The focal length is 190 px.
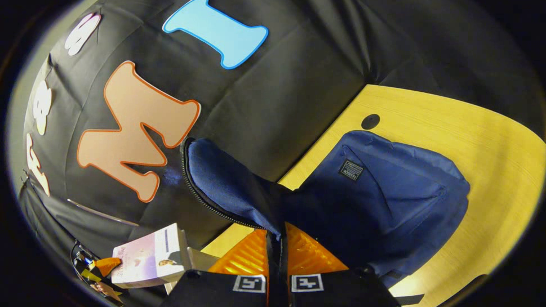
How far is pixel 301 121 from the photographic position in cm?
48.8

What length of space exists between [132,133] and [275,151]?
40.3cm

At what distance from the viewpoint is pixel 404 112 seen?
321 millimetres

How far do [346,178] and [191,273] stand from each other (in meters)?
0.279

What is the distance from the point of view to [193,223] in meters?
0.545

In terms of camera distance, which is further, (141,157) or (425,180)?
(141,157)

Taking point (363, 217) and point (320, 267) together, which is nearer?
point (320, 267)

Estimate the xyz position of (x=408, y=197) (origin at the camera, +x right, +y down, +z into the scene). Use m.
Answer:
(0.186, 0.071, 0.189)

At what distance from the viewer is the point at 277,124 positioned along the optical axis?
1.547ft

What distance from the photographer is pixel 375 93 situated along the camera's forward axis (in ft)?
1.434

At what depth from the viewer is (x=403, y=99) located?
340 mm

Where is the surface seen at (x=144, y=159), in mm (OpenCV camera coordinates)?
(-343, 21, 391)

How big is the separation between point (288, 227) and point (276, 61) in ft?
1.382

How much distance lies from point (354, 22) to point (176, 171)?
696 mm

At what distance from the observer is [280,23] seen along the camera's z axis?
0.349 m

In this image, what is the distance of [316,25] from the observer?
35.8cm

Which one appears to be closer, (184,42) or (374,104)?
(184,42)
